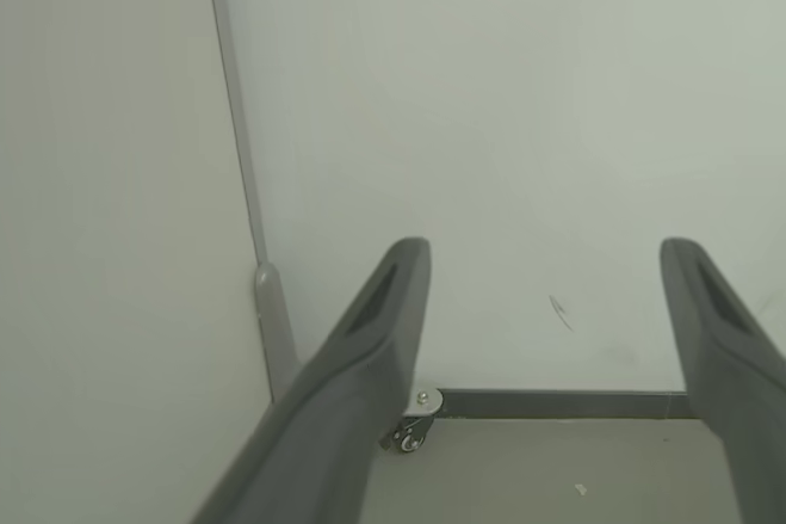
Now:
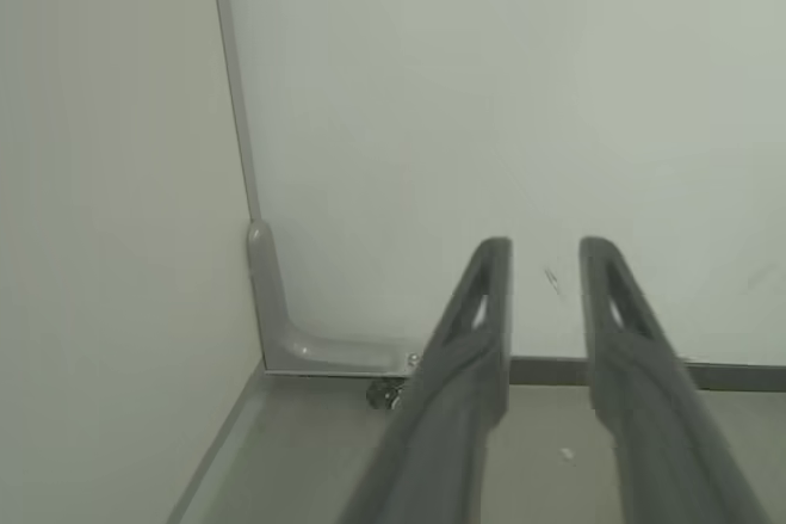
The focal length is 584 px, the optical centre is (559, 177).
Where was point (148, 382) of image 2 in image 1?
[156, 437]
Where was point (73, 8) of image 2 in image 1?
[75, 69]
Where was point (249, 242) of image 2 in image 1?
[256, 286]
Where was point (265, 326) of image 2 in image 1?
[272, 370]
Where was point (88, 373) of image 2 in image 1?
[96, 432]
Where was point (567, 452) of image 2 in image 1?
[580, 490]
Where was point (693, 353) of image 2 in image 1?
hidden
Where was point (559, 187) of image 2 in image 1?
[565, 221]
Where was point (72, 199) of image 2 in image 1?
[76, 259]
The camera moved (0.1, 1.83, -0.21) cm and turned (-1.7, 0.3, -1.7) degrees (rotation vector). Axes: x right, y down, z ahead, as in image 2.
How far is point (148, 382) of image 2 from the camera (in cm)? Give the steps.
In image 1: (156, 437)
Lens distortion: too large to triangulate
Depth: about 46.0 cm
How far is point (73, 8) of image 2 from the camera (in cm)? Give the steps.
In image 1: (75, 69)
Lens distortion: too large to triangulate
Depth: about 35.5 cm
